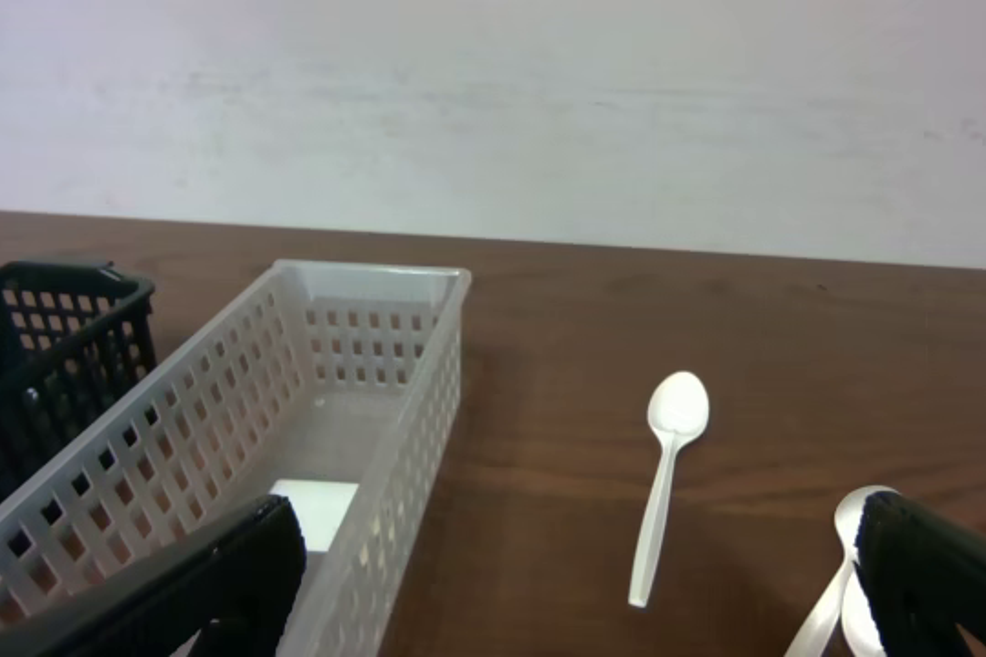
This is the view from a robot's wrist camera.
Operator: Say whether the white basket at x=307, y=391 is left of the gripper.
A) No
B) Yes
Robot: B) Yes
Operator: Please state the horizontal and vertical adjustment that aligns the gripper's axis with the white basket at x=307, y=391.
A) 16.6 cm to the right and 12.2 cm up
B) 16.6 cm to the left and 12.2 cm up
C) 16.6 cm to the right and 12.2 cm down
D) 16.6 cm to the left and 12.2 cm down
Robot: D) 16.6 cm to the left and 12.2 cm down
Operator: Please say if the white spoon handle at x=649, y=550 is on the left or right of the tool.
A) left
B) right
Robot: B) right
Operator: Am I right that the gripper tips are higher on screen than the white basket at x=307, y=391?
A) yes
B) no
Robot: B) no
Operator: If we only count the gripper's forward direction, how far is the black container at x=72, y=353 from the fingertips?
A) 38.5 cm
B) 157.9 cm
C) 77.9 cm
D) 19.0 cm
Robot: D) 19.0 cm
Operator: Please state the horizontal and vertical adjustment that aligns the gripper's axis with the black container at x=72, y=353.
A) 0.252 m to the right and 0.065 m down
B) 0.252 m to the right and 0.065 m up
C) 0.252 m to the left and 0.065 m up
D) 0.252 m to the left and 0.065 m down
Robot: D) 0.252 m to the left and 0.065 m down
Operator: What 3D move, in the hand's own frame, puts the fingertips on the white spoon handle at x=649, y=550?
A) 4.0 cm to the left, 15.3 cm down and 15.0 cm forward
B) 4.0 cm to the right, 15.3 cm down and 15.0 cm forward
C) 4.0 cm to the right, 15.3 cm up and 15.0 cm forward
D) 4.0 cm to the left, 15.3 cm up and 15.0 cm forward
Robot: B) 4.0 cm to the right, 15.3 cm down and 15.0 cm forward
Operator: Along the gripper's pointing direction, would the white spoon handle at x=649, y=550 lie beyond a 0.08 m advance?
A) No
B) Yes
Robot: B) Yes
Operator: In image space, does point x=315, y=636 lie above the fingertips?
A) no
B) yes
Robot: A) no
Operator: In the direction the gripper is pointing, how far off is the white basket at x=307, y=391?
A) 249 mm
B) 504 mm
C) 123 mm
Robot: A) 249 mm
